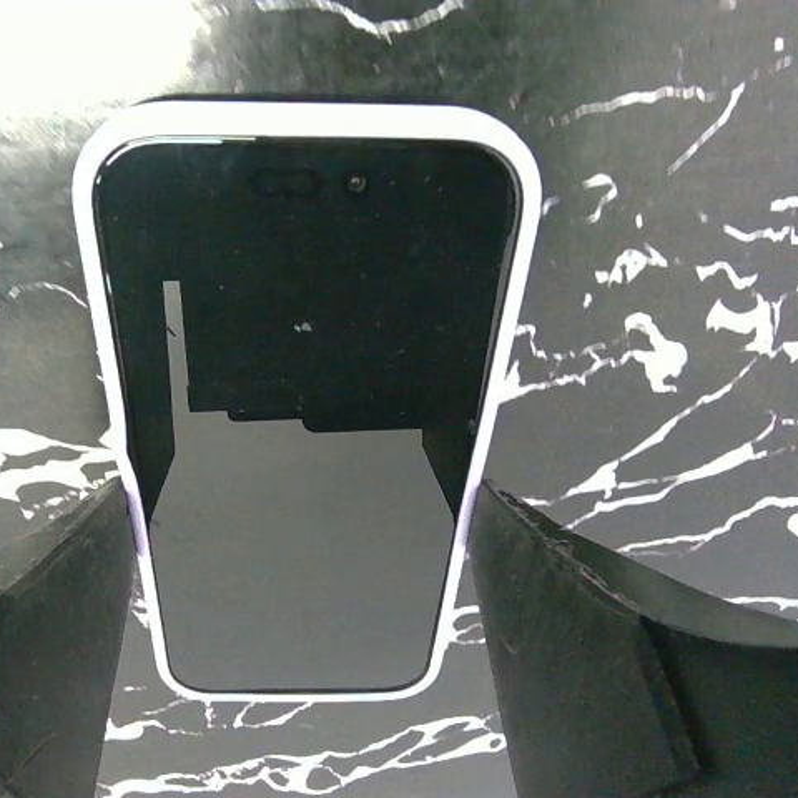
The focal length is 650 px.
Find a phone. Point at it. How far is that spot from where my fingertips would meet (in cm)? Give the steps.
Where the fingertips would meet: pixel (303, 491), depth ~ 14.9 cm
Phone: pixel (306, 266), depth ~ 11.0 cm
Forward = object depth - fingertip depth = 11.0 - 14.9 = -3.9 cm
Right of the fingertips ~ 0.1 cm
Down from the fingertips ~ -4.3 cm
Total distance = sqrt(forward**2 + right**2 + down**2) = sqrt((-3.9)**2 + 0.1**2 + (-4.3)**2) = 5.8 cm
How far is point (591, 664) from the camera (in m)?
0.08
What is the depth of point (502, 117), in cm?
11.3
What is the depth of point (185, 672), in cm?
17.4
